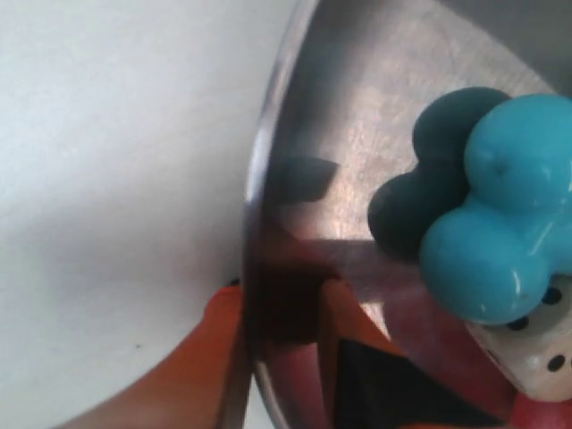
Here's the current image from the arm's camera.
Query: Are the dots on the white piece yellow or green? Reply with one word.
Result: Dark
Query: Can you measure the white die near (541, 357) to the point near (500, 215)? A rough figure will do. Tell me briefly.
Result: About 4 cm apart.
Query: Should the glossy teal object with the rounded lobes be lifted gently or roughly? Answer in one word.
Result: Gently
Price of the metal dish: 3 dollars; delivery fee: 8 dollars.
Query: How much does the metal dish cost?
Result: The metal dish costs 3 dollars.
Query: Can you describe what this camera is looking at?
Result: A shiny metal dish or bowl sits on a pale surface, holding a glossy teal object with rounded lobes and a white piece with dark dots. Something red shows at the lower right edge. Blurry orange and black gripper fingers reach in from the bottom, at the dish's rim.
